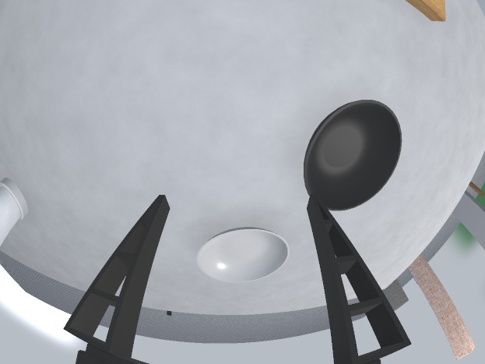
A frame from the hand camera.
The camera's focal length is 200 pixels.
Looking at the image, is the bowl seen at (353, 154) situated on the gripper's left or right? Right.
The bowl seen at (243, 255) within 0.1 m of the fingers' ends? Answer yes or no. No.
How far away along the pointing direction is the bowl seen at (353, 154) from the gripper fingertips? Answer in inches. 4.1 in.
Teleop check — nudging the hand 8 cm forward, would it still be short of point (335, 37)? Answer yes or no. Yes.
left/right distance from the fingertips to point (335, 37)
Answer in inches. 3.9 in to the right.
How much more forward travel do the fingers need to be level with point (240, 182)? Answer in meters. 0.086 m.
